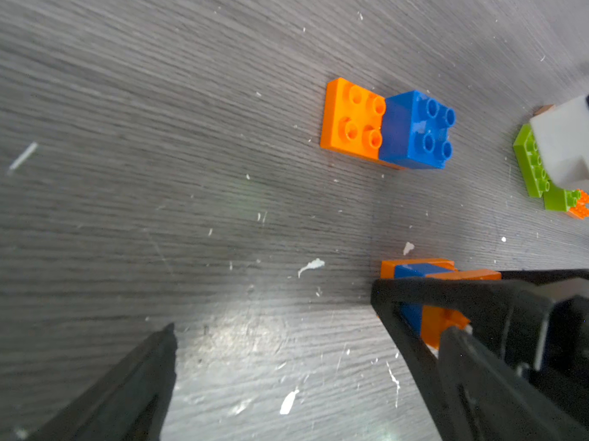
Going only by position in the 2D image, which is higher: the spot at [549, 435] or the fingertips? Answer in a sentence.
The fingertips are higher in the 2D image.

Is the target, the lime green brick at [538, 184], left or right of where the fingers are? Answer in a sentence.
Horizontally, the lime green brick at [538, 184] is offset from the gripper to the right.

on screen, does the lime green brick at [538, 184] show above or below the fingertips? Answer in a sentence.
The lime green brick at [538, 184] appears above the fingertips in the shot.

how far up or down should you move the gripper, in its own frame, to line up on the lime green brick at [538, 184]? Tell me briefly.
It's 3.6 cm down in the gripper's frame.

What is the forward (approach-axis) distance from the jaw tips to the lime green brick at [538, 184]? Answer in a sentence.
The along-axis distance from the fingertips to the lime green brick at [538, 184] works out to 19.0 cm.

